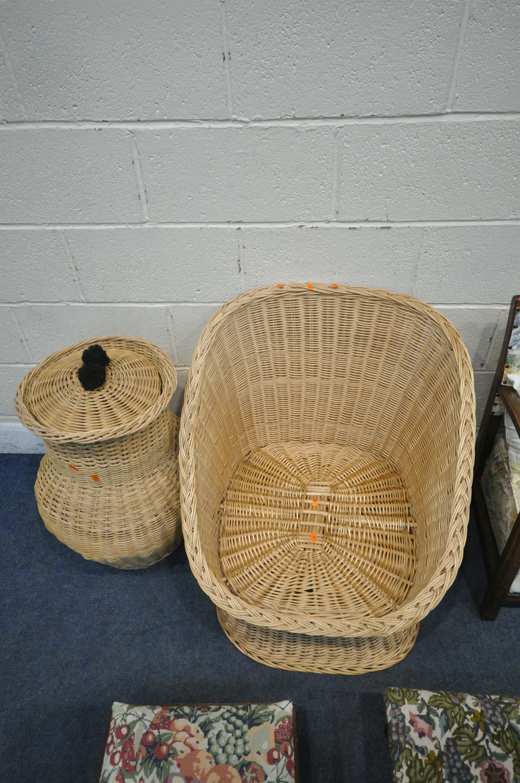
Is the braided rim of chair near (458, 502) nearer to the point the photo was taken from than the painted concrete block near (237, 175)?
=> Yes
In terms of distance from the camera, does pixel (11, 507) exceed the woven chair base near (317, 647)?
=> Yes
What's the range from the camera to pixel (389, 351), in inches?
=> 61.3 inches
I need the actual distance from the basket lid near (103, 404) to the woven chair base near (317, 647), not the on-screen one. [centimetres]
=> 70.3 centimetres
